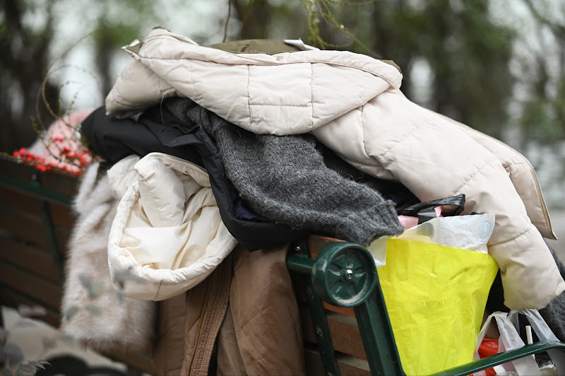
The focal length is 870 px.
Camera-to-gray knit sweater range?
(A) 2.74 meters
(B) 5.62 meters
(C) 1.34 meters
C
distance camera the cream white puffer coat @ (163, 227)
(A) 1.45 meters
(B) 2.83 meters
A
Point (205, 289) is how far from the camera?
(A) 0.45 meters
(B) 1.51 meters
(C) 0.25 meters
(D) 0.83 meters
B
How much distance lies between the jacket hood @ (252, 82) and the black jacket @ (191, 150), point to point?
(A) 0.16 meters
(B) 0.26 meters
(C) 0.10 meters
A
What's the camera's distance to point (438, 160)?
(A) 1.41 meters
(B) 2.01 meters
A
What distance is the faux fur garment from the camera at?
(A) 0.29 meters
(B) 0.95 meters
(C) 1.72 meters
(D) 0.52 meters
C
